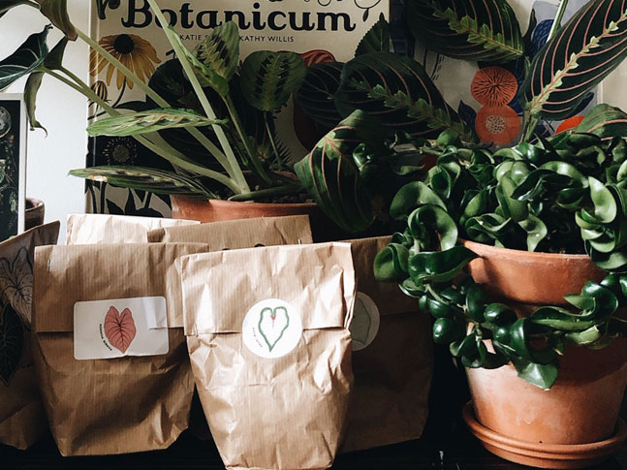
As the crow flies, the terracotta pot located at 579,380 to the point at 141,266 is 348 millimetres.
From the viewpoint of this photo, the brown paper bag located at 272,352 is 906 millimetres away.
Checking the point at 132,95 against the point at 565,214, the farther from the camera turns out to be the point at 132,95.
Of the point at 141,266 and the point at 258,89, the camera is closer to the point at 141,266.
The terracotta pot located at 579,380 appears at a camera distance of 908 millimetres.
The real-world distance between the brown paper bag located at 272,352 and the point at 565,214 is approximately 244 millimetres.
